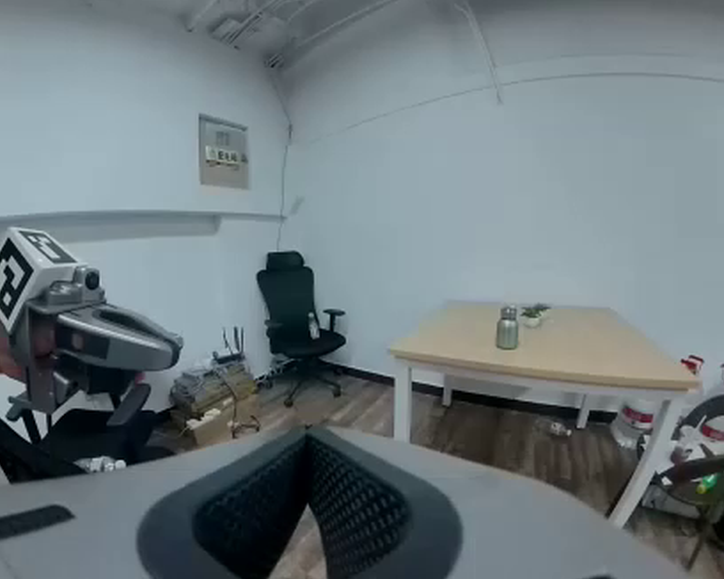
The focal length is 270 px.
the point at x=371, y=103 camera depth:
1.94 m.
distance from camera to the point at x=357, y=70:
1.93 m.
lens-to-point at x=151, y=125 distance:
1.30 m.
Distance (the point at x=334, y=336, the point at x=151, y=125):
2.11 m.
